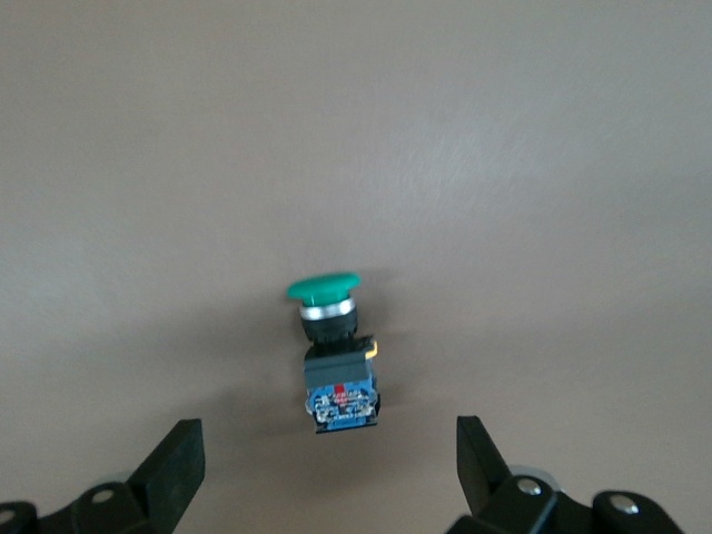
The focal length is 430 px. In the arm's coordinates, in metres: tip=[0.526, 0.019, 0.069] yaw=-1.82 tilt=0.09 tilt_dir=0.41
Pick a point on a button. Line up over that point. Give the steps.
Button: pixel (335, 352)
Where the gripper would land: (342, 383)
Error right in the picture ≈ -0.003 m
Error up in the picture ≈ 0.016 m
Picture right, in the arm's axes = (cos(yaw), sin(yaw)) = (cos(-1.82), sin(-1.82)) = (-0.247, -0.969)
Picture up, in the arm's axes = (-sin(yaw), cos(yaw)) = (0.969, -0.247)
Move = error right * picture right + error up * picture up = -0.003 * (-0.247, -0.969) + 0.016 * (0.969, -0.247) = (0.016, -0.001) m
Target = tip + move = (0.526, 0.019) + (0.016, -0.001) = (0.542, 0.018) m
Distance to move = sqrt(0.016^2 + (-0.001)^2) = 0.016 m
Lined up to begin with (within 0.02 m)? 0.016 < 0.02, so yes
